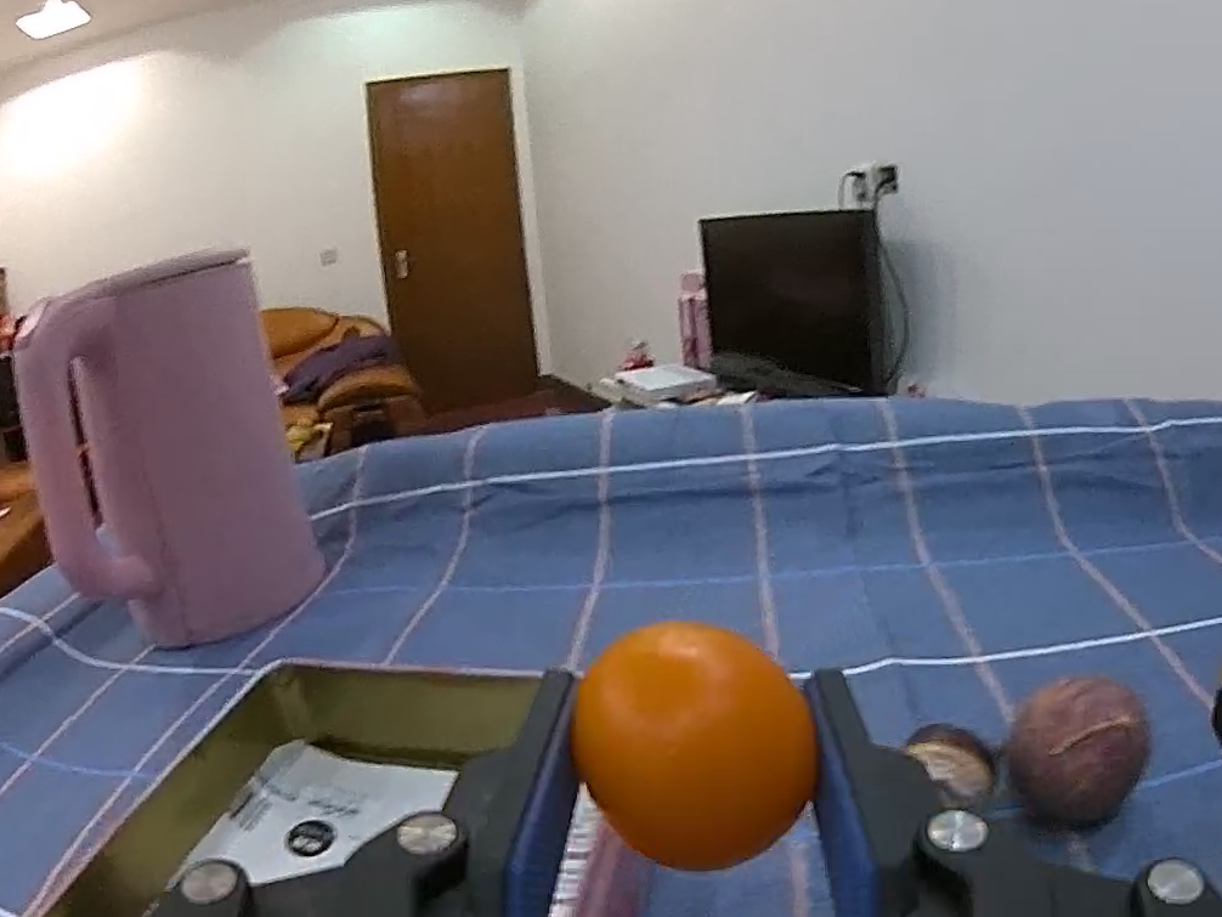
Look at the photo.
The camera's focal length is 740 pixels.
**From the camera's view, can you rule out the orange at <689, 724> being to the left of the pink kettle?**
yes

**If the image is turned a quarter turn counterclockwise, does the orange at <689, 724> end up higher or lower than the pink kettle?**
higher

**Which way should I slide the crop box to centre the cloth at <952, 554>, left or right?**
right

